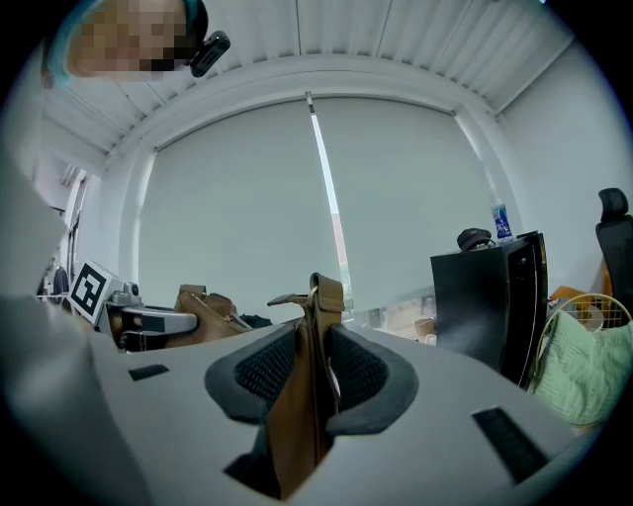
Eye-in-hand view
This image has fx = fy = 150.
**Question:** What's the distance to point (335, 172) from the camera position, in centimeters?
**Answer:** Around 92 cm.

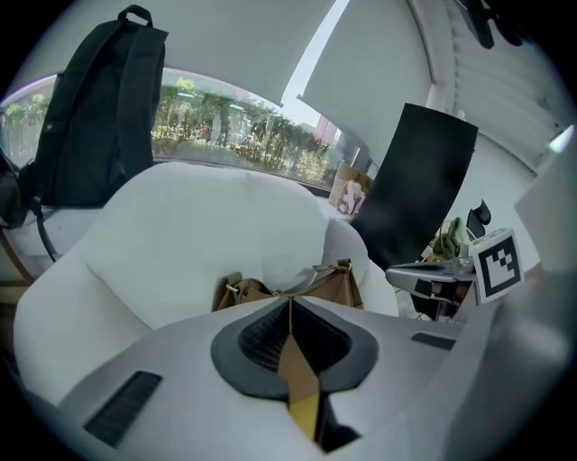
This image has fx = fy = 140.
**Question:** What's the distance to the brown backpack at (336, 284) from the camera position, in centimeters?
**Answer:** Around 25 cm.

